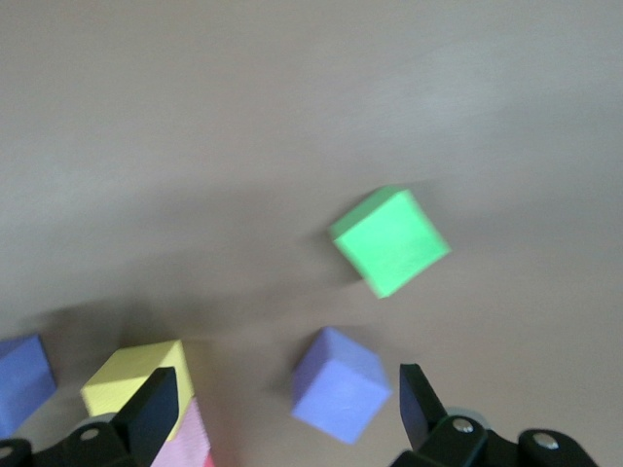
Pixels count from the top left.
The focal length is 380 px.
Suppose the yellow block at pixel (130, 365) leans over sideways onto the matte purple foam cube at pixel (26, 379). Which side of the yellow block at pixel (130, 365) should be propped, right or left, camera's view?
left
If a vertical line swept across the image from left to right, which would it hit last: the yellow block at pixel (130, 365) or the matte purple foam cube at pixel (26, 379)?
the yellow block
